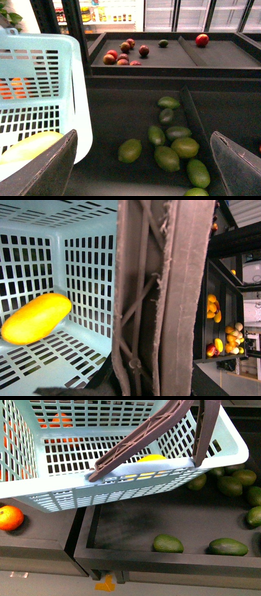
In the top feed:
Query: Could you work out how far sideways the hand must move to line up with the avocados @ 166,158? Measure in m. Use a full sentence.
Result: Measured left/right from the fingertips, the avocados @ 166,158 sits 0.098 m to the right.
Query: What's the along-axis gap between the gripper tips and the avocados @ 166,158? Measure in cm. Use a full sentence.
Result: The gripper's remaining advance to be level with the avocados @ 166,158 is 25.0 cm.
